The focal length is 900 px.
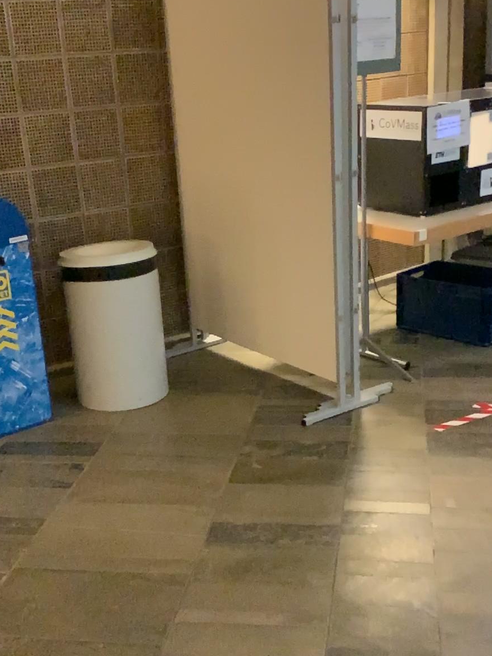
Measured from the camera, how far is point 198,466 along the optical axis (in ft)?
11.7

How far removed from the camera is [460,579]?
2700 millimetres

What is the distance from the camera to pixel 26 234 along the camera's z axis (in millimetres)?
4319

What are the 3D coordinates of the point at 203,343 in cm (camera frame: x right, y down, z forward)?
(-23, 9, 484)

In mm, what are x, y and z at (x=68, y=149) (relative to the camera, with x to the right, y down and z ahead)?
(-879, -881, 4445)

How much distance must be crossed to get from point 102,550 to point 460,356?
2.29 metres

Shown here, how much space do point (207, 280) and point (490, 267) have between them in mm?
1576

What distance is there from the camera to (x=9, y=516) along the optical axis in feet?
10.6

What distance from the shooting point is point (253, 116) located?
404 cm

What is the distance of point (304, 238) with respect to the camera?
12.9ft

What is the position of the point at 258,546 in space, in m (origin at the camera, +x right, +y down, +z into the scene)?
(0.04, 0.73, 2.97)

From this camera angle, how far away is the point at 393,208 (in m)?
4.48

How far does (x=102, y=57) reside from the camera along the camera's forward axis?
444 cm

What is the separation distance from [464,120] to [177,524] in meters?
2.52

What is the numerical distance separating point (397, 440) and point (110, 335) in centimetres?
136

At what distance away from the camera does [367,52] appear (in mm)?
4060

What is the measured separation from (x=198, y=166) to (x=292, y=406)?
52.5 inches
